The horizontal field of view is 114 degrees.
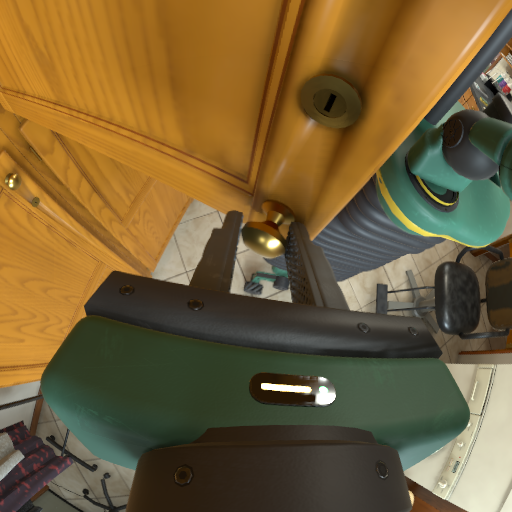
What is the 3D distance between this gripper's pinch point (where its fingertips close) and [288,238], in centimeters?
2.0

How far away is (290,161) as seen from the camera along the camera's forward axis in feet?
0.432

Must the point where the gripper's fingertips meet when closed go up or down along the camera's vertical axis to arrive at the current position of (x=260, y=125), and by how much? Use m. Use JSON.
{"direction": "up", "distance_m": 0.051}

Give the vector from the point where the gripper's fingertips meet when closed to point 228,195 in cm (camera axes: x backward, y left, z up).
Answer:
(-1.5, 2.8, 3.0)

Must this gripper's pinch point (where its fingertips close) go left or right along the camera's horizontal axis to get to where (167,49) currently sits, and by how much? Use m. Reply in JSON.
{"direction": "left", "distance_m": 0.052}

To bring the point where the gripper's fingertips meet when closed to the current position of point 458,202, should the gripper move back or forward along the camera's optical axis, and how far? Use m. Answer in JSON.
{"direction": "forward", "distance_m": 0.171}

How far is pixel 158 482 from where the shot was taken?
0.028 metres

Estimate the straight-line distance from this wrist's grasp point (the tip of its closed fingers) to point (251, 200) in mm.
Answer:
28

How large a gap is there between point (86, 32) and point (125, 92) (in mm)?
57

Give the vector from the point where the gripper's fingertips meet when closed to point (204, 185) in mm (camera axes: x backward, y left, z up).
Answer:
(-18, 48, 40)

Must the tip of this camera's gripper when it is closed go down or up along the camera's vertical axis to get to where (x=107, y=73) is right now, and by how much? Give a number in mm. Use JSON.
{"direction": "up", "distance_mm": 111}

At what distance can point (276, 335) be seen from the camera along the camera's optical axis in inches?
2.52

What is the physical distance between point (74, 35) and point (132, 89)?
0.067 metres

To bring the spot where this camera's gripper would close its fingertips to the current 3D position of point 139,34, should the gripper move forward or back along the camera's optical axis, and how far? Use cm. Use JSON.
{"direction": "back", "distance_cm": 9.3}

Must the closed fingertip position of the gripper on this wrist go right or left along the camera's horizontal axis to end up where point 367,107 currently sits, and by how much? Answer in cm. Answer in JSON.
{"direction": "right", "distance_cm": 3.7}

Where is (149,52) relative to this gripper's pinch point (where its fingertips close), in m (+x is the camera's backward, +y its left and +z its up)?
(0.081, 0.065, 0.096)

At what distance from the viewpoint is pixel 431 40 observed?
4.5 centimetres

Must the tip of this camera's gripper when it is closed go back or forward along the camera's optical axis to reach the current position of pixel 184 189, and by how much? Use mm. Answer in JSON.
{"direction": "forward", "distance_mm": 43}

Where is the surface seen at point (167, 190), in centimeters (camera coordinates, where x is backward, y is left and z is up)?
(-120.1, 44.0, 32.5)

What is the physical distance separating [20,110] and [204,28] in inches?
14.87
